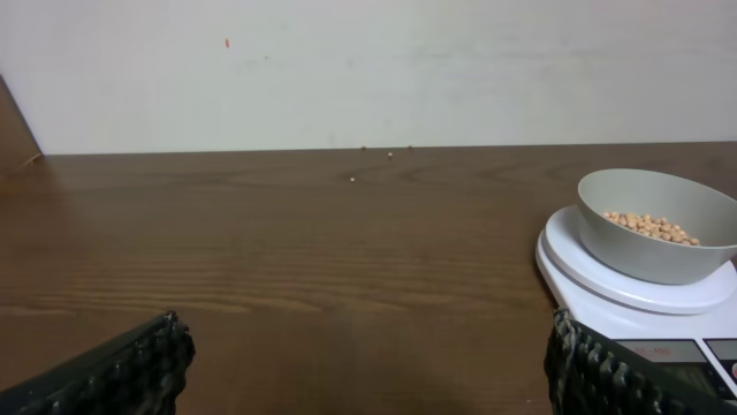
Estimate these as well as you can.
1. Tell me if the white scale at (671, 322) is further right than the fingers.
yes
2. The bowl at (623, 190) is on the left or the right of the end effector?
right
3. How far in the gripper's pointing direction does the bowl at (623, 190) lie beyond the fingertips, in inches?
10 in
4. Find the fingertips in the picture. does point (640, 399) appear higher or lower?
lower
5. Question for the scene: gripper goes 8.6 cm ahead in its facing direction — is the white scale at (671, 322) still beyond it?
yes
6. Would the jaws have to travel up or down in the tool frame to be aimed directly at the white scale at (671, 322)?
down
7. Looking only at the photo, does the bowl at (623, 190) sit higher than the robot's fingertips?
yes
